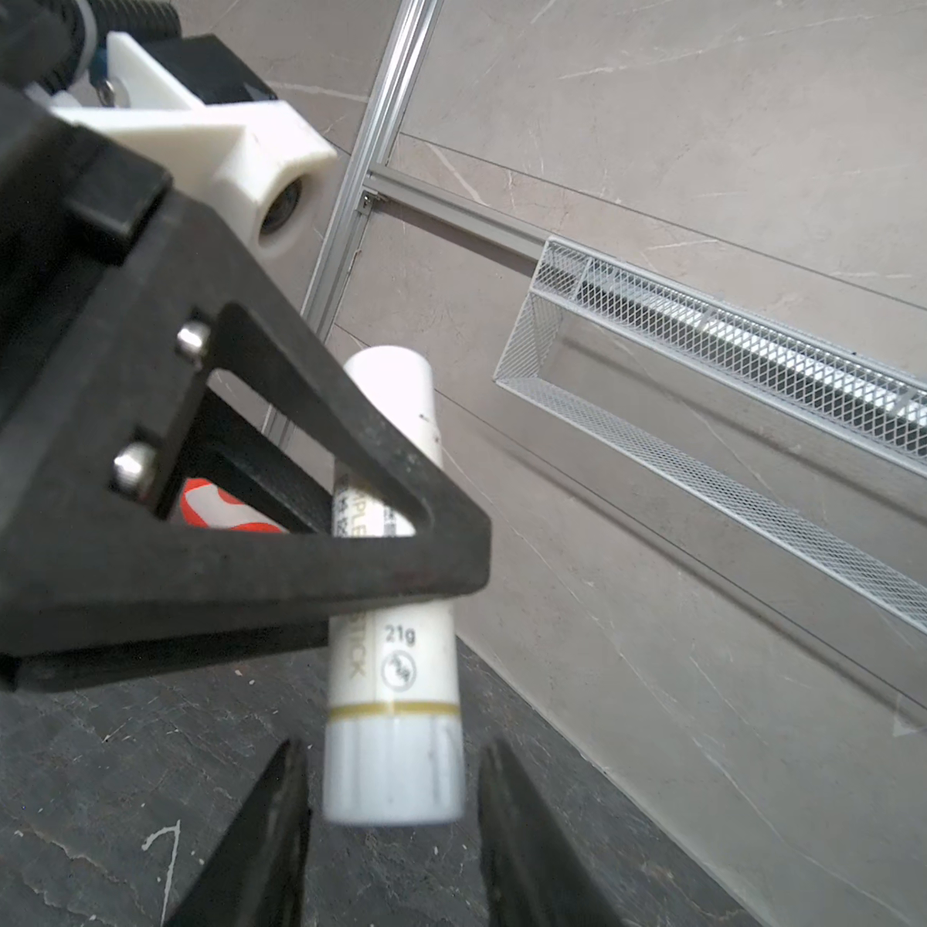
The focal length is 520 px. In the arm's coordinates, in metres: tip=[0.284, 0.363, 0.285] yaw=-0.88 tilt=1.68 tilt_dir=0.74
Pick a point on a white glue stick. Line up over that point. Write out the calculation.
White glue stick: pixel (394, 666)
Going straight down, the gripper lands at: (390, 760)
Offset right in the image ≈ -0.007 m
Offset up in the image ≈ 0.002 m
Image right, in the arm's axes = (cos(yaw), sin(yaw)) = (cos(-0.88), sin(-0.88)) = (0.637, -0.771)
Image up, in the arm's axes = (-sin(yaw), cos(yaw)) = (0.771, 0.637)
Move = offset right × image right + offset up × image up = -0.007 × (0.637, -0.771) + 0.002 × (0.771, 0.637) = (-0.003, 0.007) m
Goal = tip + move = (0.284, 0.363) + (-0.003, 0.007) = (0.281, 0.370) m
Length of the move = √((-0.003)² + 0.007²) = 0.008 m
Lined up before moving (within 0.02 m)? 0.008 < 0.02, so yes
